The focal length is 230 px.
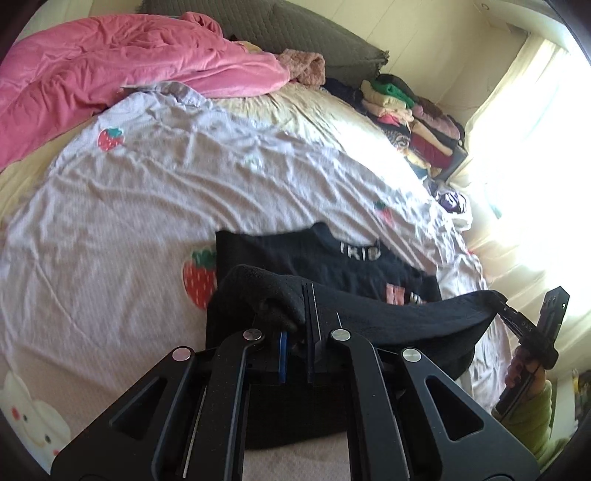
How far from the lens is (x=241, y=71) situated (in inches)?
24.01

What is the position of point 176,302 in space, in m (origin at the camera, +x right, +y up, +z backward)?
(-0.114, -0.064, -0.190)

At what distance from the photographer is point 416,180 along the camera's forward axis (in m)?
0.90

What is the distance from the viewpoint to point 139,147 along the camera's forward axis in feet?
0.95

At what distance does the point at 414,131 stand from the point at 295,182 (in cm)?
161.8

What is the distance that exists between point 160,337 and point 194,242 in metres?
0.11

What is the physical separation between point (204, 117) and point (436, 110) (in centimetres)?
199.5

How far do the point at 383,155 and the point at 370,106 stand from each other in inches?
37.08

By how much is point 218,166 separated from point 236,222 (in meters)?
0.11

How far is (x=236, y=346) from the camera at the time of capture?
2.84 inches

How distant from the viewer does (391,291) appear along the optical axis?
318 mm

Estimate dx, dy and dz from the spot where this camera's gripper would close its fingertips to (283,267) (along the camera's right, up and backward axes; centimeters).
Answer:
(-1.2, 0.1, -11.0)

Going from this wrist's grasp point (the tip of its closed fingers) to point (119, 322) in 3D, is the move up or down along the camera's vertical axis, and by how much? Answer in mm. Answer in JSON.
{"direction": "down", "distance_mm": 43}

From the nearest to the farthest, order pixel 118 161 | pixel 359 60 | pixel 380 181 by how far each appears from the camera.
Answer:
pixel 118 161 → pixel 380 181 → pixel 359 60

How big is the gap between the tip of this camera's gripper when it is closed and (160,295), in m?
0.14

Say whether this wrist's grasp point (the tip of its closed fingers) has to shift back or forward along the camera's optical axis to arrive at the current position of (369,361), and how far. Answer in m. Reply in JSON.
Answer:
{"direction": "back", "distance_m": 0.068}

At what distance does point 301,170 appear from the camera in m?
0.41

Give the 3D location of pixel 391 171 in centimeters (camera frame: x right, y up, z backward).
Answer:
(37.0, 24.6, -79.4)

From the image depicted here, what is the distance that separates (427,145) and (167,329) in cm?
198.7

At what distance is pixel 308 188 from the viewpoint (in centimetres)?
40.1

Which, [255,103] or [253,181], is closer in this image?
[253,181]

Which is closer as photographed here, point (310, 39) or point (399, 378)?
point (399, 378)

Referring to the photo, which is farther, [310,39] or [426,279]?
[310,39]

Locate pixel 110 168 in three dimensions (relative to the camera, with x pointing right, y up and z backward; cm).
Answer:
(-26.6, 9.7, -23.7)

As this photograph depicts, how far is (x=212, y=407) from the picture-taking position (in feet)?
0.14

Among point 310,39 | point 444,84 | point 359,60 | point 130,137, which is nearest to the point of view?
point 130,137

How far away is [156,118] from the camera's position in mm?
367
